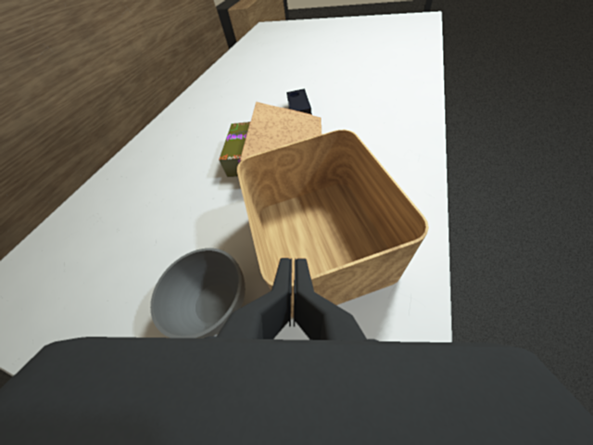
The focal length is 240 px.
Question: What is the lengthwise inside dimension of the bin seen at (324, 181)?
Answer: About 0.16 metres.

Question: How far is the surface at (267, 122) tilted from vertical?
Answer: About 70 degrees.

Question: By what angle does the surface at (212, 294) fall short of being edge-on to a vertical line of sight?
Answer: About 90 degrees.

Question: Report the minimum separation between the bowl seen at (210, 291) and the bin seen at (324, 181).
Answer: About 0.03 metres.

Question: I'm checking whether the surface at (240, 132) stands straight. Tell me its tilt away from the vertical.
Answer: About 90 degrees.

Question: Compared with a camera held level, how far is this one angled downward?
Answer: About 54 degrees.

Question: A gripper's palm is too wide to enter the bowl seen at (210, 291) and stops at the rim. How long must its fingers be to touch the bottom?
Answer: About 0.04 metres.

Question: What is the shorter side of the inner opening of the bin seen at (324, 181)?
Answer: About 0.14 metres.

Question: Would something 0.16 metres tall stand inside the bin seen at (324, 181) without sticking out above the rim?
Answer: No.

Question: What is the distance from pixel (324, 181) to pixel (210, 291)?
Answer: About 0.21 metres.

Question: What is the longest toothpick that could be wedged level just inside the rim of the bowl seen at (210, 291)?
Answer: About 0.09 metres.

